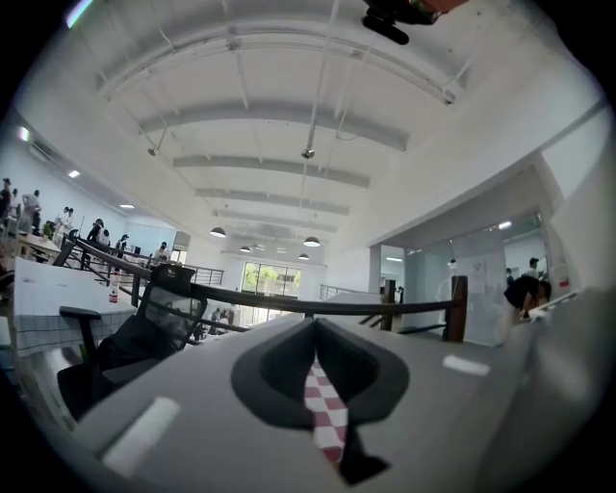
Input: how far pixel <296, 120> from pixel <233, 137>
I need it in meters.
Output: 1.549 meters
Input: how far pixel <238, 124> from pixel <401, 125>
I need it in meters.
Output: 2.935 meters
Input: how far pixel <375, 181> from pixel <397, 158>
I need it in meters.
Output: 0.872 meters
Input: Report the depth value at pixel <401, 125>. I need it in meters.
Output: 1.760 meters
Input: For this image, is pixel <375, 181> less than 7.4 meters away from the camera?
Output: Yes
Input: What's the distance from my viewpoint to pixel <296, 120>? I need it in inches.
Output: 73.7 inches
